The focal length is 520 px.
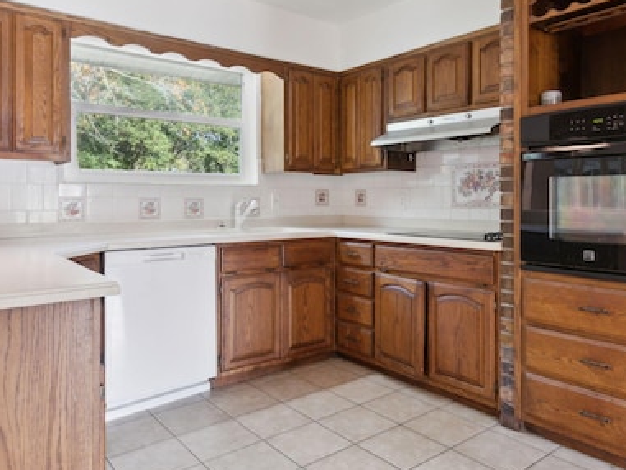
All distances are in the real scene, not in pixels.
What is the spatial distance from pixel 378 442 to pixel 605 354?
1.07 metres

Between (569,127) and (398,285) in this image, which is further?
(398,285)

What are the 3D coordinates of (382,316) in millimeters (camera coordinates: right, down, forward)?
(437, 501, 3300)

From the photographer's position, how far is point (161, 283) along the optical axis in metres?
2.93

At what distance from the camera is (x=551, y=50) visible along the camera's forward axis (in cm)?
252

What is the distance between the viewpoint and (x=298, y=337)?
350 cm

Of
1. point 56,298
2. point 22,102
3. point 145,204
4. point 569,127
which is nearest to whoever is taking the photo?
point 56,298

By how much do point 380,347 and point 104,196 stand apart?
1.95m

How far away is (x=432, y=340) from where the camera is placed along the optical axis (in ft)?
9.78

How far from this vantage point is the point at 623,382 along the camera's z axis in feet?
6.97

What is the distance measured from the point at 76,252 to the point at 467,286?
1.94m

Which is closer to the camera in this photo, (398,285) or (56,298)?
(56,298)

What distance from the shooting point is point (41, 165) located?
10.0 ft

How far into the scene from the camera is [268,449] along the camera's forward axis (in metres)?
2.45

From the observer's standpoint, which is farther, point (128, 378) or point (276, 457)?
point (128, 378)

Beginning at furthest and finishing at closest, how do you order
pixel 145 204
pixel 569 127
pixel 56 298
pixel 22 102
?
pixel 145 204, pixel 22 102, pixel 569 127, pixel 56 298

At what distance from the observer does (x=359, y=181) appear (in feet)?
14.0

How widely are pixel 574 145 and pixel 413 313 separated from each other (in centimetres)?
133

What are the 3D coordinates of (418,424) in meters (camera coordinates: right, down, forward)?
(0.53, 0.94, 2.67)

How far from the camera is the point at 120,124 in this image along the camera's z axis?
3.40 metres

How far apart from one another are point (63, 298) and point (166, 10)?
2521 millimetres

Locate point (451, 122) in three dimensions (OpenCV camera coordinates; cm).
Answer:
(81, -66, 301)

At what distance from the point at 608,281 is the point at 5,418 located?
7.02 ft
